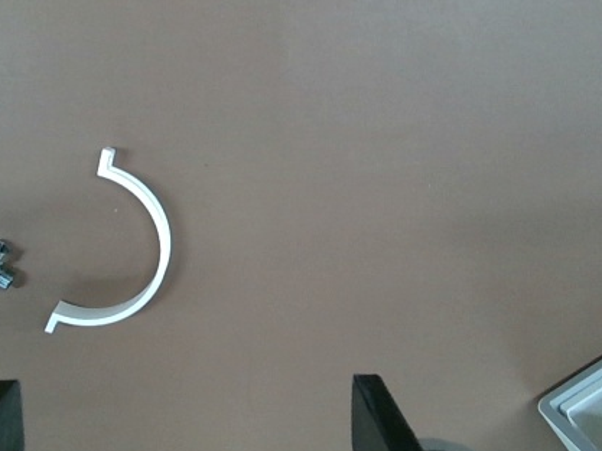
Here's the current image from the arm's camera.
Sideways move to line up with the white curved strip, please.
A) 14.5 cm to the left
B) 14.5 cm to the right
A
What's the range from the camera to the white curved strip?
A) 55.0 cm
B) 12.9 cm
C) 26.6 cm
A
